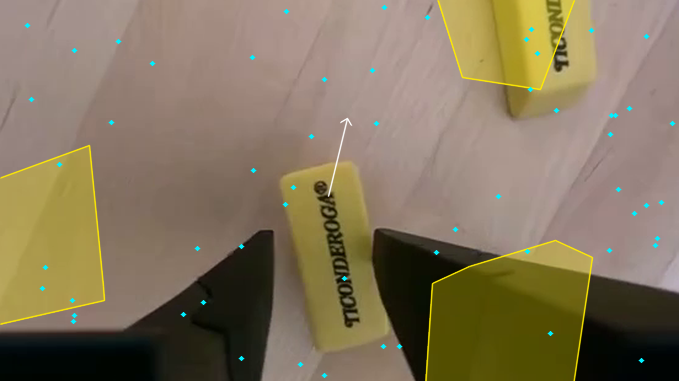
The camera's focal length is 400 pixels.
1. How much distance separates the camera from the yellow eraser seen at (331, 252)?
10.7 cm.
